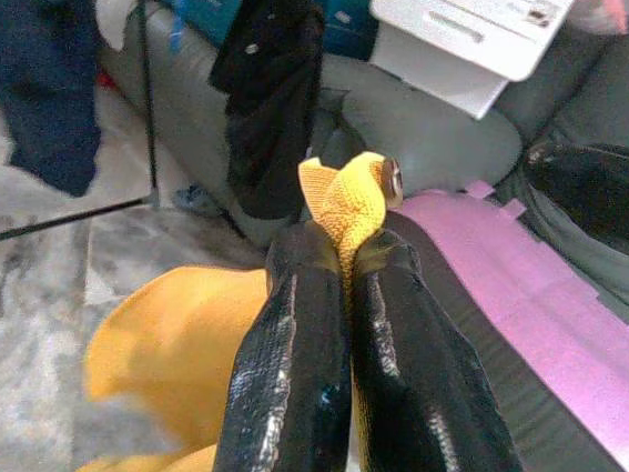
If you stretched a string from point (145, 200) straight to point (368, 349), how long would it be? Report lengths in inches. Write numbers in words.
fifty inches
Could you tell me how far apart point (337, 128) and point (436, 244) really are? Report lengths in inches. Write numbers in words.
thirteen inches
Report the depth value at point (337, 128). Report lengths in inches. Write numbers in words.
thirty-six inches
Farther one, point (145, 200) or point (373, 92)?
point (145, 200)
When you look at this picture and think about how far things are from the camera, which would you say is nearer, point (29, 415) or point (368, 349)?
point (368, 349)
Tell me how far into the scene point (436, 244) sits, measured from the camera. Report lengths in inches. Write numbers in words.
thirty inches
